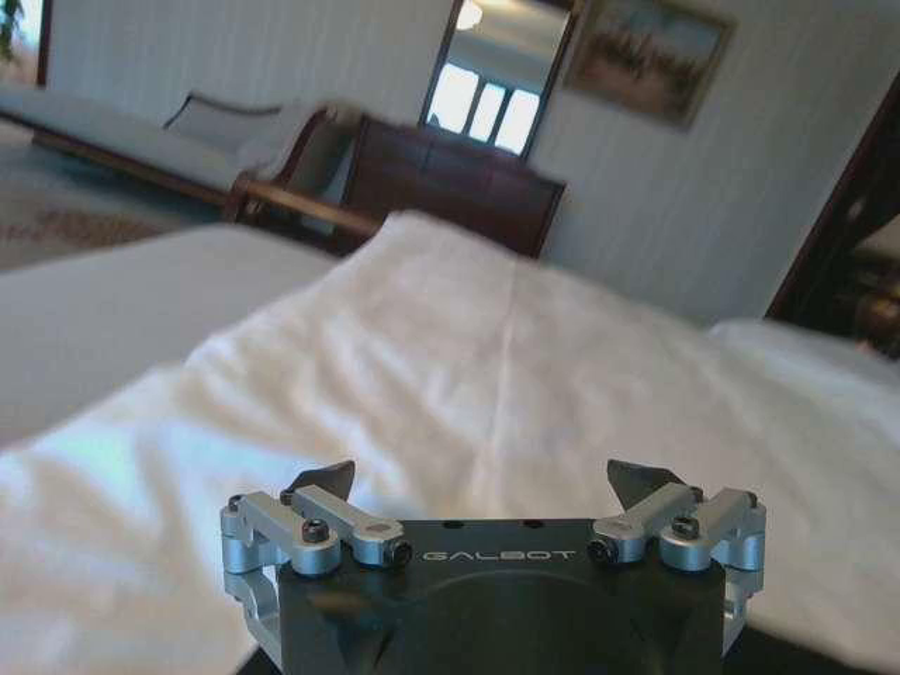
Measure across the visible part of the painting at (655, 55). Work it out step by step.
Real span ≈ 79.7 cm
Edges: (582, 30), (712, 75)
Span in the image = sqrt((712 - 582)^2 + (75 - 30)^2) = 138 px
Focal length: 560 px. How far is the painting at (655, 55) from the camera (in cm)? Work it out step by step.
Distance = focal length * real span / span in the image = 560 * 79.7 / 138 = 323.4 cm
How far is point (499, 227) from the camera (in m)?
3.07
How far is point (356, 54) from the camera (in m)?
3.28
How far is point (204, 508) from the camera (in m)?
0.32
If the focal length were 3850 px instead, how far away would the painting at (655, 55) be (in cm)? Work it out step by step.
Distance = focal length * real span / span in the image = 3850 * 79.7 / 138 = 2223.5 cm
